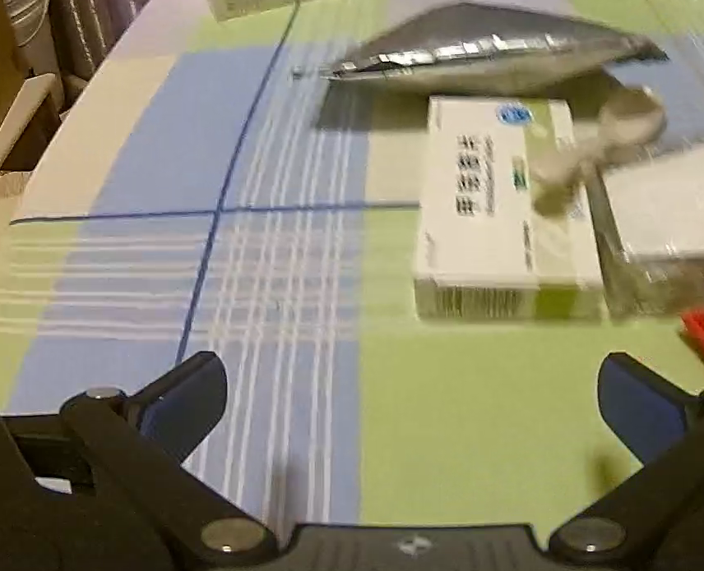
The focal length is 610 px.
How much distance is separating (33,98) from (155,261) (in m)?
1.086

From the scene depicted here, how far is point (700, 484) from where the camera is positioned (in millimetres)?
68

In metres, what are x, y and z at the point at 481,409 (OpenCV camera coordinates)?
(0.045, 0.045, 0.212)

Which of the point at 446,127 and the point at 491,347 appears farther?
the point at 446,127

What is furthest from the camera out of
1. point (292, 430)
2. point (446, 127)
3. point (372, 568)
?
point (446, 127)

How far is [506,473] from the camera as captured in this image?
7.62 inches

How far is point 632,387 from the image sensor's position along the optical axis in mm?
116

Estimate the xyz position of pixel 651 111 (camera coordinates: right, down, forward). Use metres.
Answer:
(0.168, -0.096, 0.306)

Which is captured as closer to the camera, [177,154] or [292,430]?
[292,430]

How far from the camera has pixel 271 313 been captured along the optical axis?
0.826 feet

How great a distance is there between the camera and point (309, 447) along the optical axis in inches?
8.23

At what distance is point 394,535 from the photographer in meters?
0.064

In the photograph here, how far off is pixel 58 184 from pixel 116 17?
1319 millimetres

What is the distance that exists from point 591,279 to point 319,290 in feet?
0.362

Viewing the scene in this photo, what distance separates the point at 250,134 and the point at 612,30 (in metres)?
0.211

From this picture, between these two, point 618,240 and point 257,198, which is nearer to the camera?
point 618,240

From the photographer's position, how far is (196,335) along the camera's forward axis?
247 mm

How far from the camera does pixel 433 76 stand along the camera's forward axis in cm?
29.9

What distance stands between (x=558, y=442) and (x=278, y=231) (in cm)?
15.6

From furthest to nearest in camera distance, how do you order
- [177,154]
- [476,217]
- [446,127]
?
1. [177,154]
2. [446,127]
3. [476,217]

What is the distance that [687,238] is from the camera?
21.6 cm

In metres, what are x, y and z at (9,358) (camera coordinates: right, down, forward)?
(-0.154, 0.037, 0.244)

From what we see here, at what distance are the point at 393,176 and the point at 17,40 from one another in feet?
4.024
